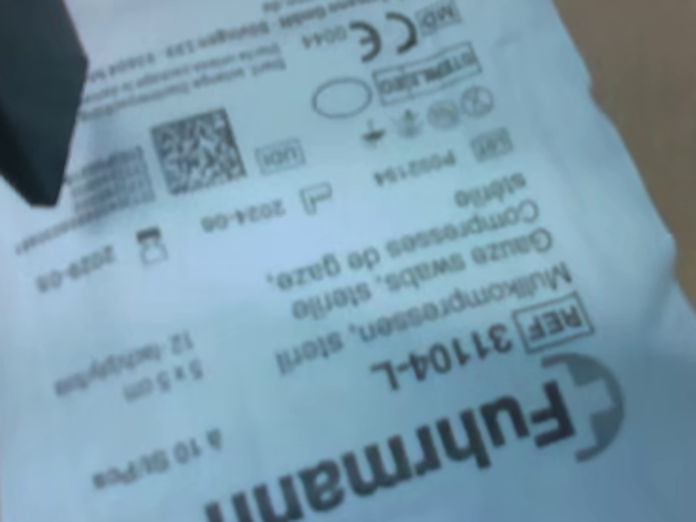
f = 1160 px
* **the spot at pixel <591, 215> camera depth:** 12.1 centimetres
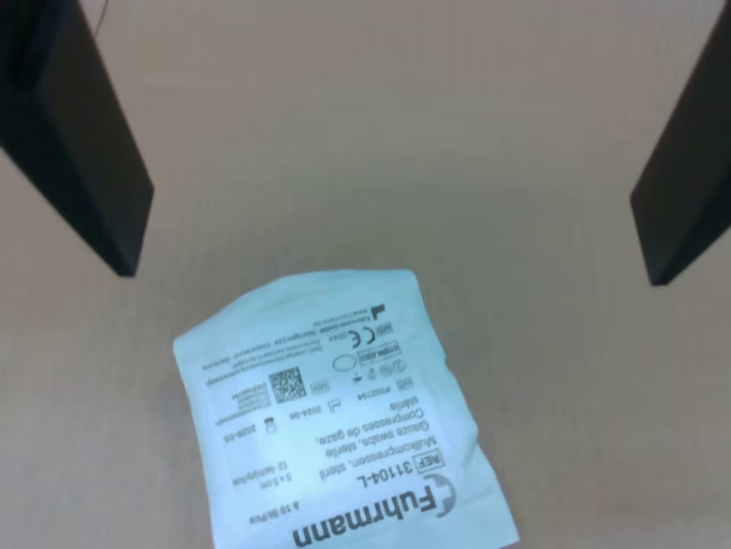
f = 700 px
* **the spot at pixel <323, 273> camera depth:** 20.4 centimetres
